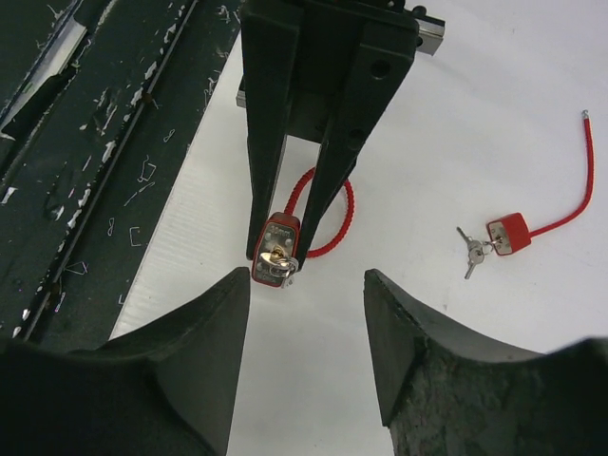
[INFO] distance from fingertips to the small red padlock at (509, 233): 264 millimetres
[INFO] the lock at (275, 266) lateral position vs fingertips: left by 14 millimetres
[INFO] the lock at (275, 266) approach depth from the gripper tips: 21 millimetres
